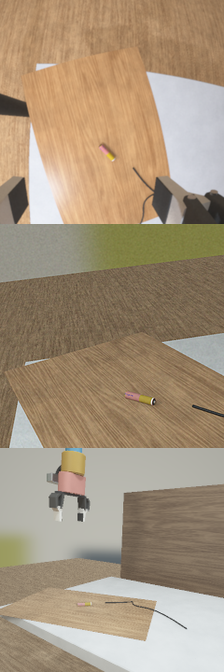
Q: Work out how far the battery near column 107, row 152 is from the camera's viewpoint.
1: 7.7 cm 2: 35.1 cm 3: 21.1 cm 4: 12.7 cm
A: 2
Q: Work out how far the spot at column 104, row 147 is from the camera's viewpoint.
1: 35.4 cm 2: 24.5 cm 3: 16.9 cm 4: 11.7 cm
A: 1
Q: Work out how far the spot at column 29, row 127 is from the camera's viewpoint.
1: 220.1 cm 2: 100.8 cm 3: 46.1 cm
A: 2
Q: Work out how far the spot at column 55, row 212 is from the camera's viewpoint.
1: 59.3 cm 2: 33.4 cm
A: 2
Q: Work out how far the spot at column 114, row 40 is from the camera's viewpoint.
1: 61.2 cm 2: 113.8 cm
A: 2
Q: Work out how far the spot at column 223, row 101 is from the camera's viewpoint.
1: 42.6 cm 2: 23.8 cm
A: 1
Q: How far off is the spot at column 119, row 117 from whoever took this picture?
1: 37.0 cm 2: 25.9 cm
A: 1
Q: Straight-line distance, the battery near column 107, row 152 to the spot at column 149, row 17?
1: 59.2 cm 2: 124.2 cm 3: 260.5 cm 4: 28.2 cm
A: 2
